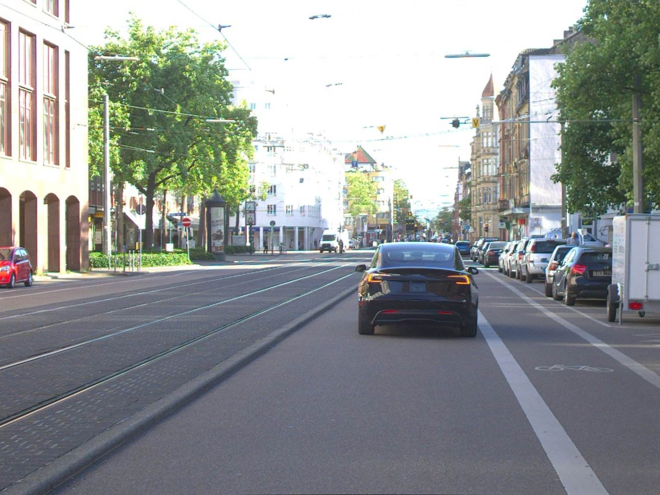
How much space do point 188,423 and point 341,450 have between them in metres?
1.81

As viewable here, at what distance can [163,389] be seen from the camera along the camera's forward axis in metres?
13.6

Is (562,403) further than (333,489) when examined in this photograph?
Yes

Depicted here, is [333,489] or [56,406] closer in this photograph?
[333,489]

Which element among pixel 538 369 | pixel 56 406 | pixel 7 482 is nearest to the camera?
pixel 7 482

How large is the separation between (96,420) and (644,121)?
43261 mm

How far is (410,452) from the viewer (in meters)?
10.3

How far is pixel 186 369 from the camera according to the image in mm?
15806

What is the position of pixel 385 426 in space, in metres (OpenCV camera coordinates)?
(0.46, 1.47, 11.71)

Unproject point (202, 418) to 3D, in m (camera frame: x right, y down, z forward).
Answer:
(-1.09, 1.45, 12.10)

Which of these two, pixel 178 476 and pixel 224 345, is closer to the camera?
pixel 178 476

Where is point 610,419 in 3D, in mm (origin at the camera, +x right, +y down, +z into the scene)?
(2466, 1504, 12412)

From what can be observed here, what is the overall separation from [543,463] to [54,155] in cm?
5405

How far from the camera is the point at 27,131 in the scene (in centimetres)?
5785

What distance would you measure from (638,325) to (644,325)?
1.69 m

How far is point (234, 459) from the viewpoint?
9.78 meters

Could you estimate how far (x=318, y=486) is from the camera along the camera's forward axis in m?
8.83

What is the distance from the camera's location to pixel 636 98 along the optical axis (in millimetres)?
49541

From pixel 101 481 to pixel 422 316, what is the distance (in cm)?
1188

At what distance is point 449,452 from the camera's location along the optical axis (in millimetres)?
10300

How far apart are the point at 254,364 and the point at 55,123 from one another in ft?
155

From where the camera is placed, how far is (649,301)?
26.0 meters

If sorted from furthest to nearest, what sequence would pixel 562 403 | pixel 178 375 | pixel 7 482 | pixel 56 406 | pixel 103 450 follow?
pixel 178 375 → pixel 562 403 → pixel 56 406 → pixel 103 450 → pixel 7 482
